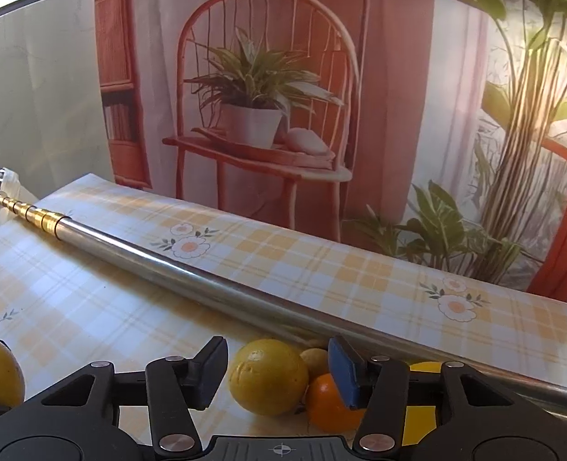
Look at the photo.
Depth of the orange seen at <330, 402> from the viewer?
~17.1 centimetres
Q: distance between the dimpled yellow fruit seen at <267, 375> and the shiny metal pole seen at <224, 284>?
~9.6 centimetres
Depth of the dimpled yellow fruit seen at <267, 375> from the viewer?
~17.2 centimetres
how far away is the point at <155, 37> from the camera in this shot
~65.5 centimetres
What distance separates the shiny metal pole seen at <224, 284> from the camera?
~25.3 centimetres
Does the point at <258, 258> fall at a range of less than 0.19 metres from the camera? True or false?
False
